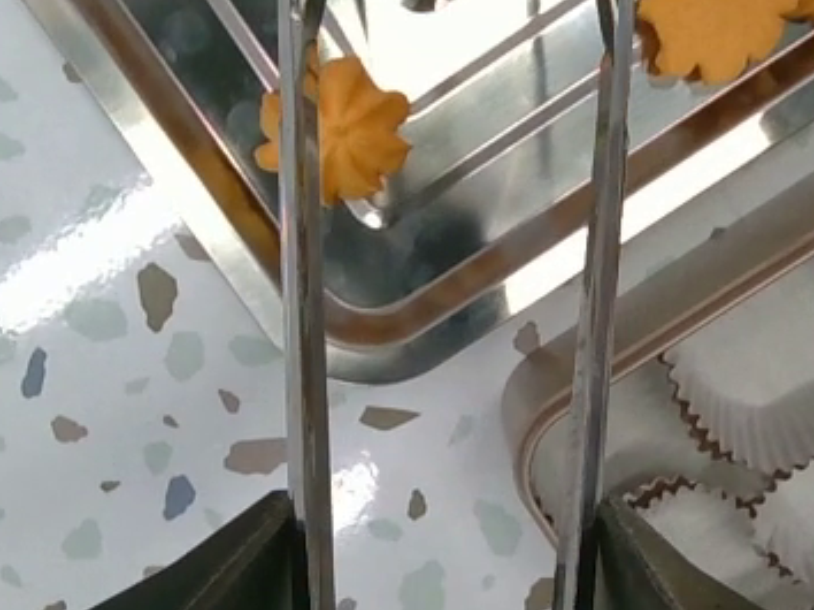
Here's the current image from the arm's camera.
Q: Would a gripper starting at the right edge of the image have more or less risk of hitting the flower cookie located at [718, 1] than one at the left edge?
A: more
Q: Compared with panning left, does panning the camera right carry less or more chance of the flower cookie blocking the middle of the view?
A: more
